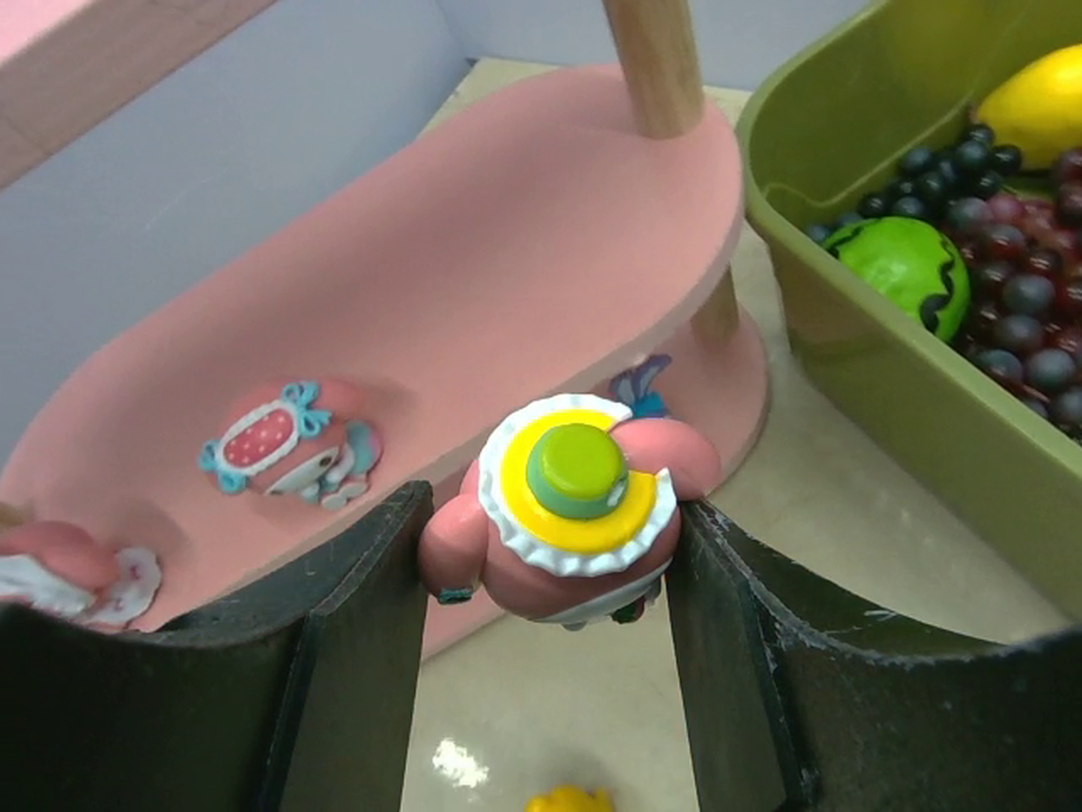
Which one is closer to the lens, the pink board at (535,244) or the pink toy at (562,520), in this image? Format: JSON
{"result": "pink toy"}
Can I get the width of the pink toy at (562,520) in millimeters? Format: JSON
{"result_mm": 38}
